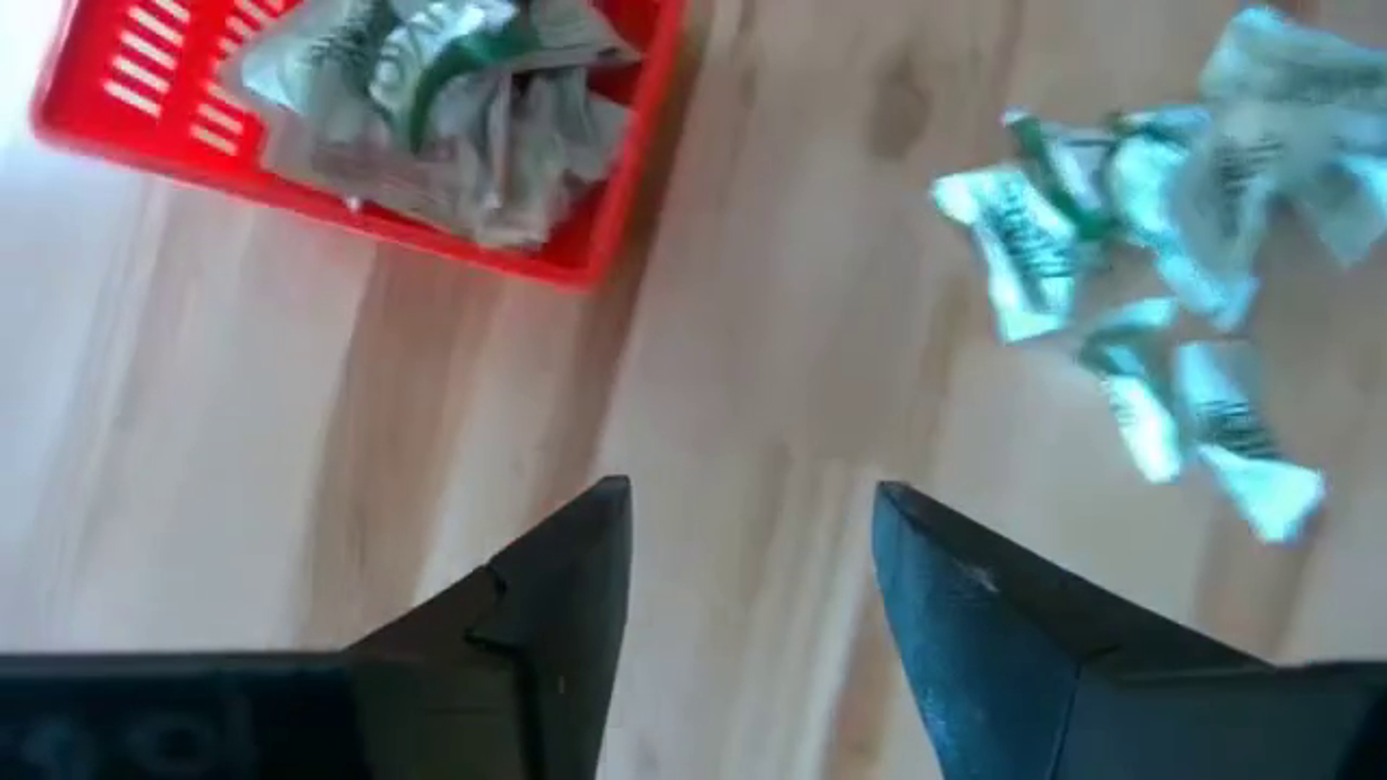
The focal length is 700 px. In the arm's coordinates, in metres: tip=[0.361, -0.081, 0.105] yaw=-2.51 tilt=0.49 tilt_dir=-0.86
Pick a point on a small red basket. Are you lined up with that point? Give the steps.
Small red basket: pixel (133, 105)
Going straight down, the gripper lands at: (748, 506)
Gap right in the picture ≈ -0.172 m
Gap up in the picture ≈ 0.112 m
Picture right, in the arm's axes = (cos(yaw), sin(yaw)) = (cos(-2.51), sin(-2.51)) = (-0.807, -0.590)
Picture up, in the arm's axes = (-sin(yaw), cos(yaw)) = (0.590, -0.807)
Move = gap right × picture right + gap up × picture up = -0.172 × (-0.807, -0.590) + 0.112 × (0.590, -0.807) = (0.205, 0.011) m
Goal = tip + move = (0.361, -0.081) + (0.205, 0.011) = (0.566, -0.070) m
Length of the move = √(0.205² + 0.011²) = 0.205 m
Lined up (within 0.02 m)? 0.205 ≥ 0.02, so no
